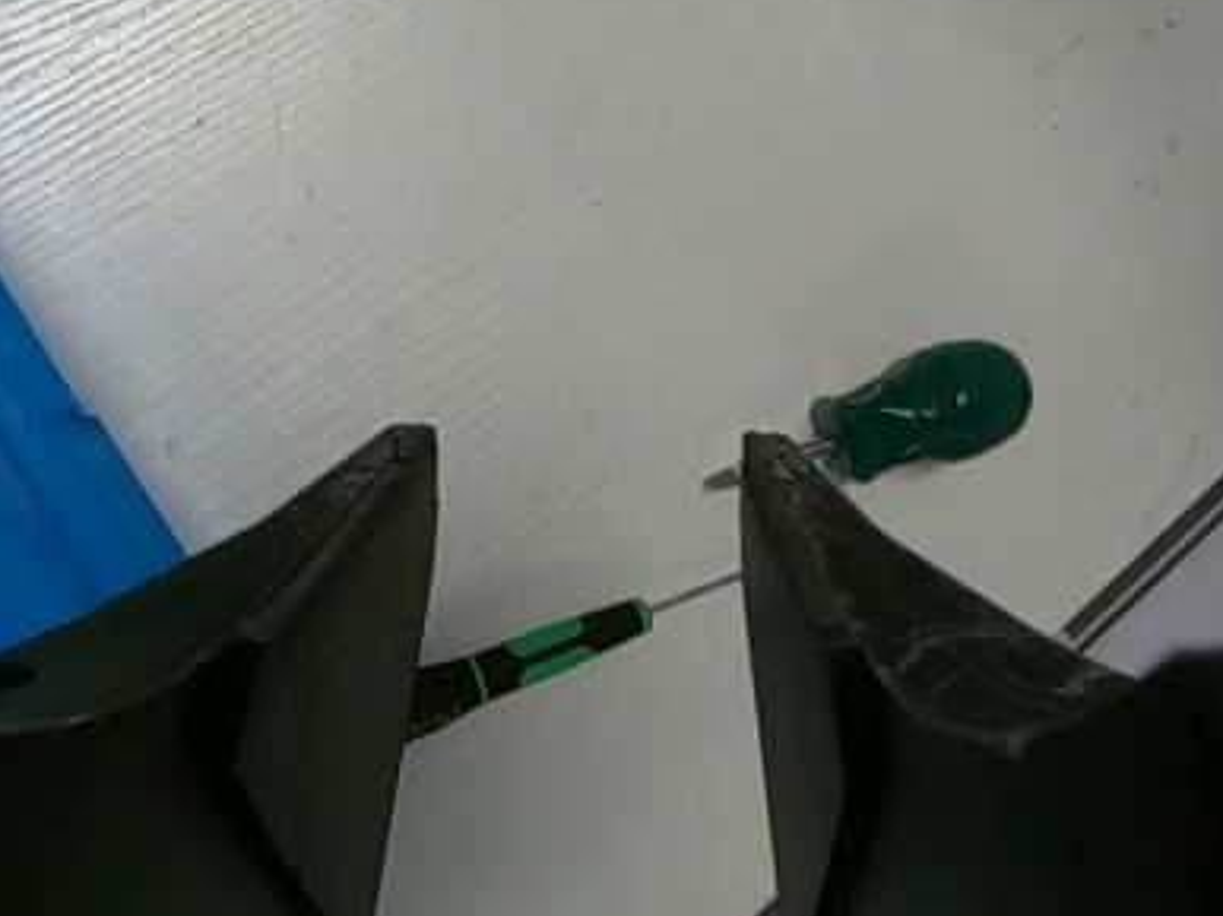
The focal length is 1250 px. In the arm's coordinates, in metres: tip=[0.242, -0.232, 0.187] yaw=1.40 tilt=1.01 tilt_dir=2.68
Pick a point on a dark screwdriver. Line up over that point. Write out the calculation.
Dark screwdriver: pixel (457, 686)
Going straight down, the gripper lands at: (314, 425)
Error right in the picture ≈ 0.037 m
Error up in the picture ≈ -0.066 m
Picture right, in the arm's axes = (cos(yaw), sin(yaw)) = (cos(1.40), sin(1.40)) = (0.170, 0.985)
Picture up, in the arm's axes = (-sin(yaw), cos(yaw)) = (-0.985, 0.170)
Move = error right × picture right + error up × picture up = 0.037 × (0.170, 0.985) + (-0.066) × (-0.985, 0.170) = (0.071, 0.025) m
Target = tip + move = (0.242, -0.232) + (0.071, 0.025) = (0.313, -0.207) m
Distance to move = √(0.071² + 0.025²) = 0.075 m
Already lined up (within 0.02 m)? 0.075 ≥ 0.02, so no
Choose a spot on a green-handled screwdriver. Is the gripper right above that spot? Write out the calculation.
Green-handled screwdriver: pixel (952, 400)
Going straight down, the gripper lands at: (314, 425)
Error right in the picture ≈ 0.171 m
Error up in the picture ≈ 0.006 m
Picture right, in the arm's axes = (cos(yaw), sin(yaw)) = (cos(1.40), sin(1.40)) = (0.170, 0.985)
Picture up, in the arm's axes = (-sin(yaw), cos(yaw)) = (-0.985, 0.170)
Move = error right × picture right + error up × picture up = 0.171 × (0.170, 0.985) + 0.006 × (-0.985, 0.170) = (0.023, 0.169) m
Target = tip + move = (0.242, -0.232) + (0.023, 0.169) = (0.265, -0.063) m
Distance to move = √(0.023² + 0.169²) = 0.171 m
Lined up (within 0.02 m)? 0.171 ≥ 0.02, so no
